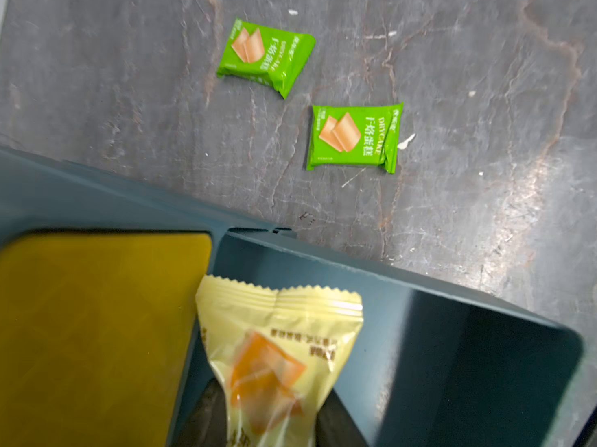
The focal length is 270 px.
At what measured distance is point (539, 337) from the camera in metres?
0.114

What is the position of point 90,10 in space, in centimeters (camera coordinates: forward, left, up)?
(29.7, 24.1, 23.1)

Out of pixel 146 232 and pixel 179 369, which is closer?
pixel 146 232

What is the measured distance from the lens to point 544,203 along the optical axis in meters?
0.222

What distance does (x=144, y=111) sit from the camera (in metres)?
0.283

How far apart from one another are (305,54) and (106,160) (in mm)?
240

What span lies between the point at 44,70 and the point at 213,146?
0.255 metres

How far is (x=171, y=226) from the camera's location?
0.075 m

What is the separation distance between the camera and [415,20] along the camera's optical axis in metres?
0.238

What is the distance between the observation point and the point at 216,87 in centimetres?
26.9

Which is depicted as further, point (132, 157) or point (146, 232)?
point (132, 157)

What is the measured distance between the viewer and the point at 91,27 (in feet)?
0.973

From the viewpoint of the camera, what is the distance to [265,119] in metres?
0.259

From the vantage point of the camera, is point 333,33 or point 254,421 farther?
point 333,33

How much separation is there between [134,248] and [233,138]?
22.2 centimetres

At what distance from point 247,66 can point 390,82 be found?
12.5cm

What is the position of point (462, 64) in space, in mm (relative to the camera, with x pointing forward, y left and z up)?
(232, -125, 115)

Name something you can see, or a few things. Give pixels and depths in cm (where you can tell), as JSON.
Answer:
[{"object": "small pale beige wrapped packet", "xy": [276, 346], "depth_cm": 7.9}, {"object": "open teal plastic drawer", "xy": [407, 283]}, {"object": "grey marbled tabletop", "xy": [512, 157], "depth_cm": 22.6}]
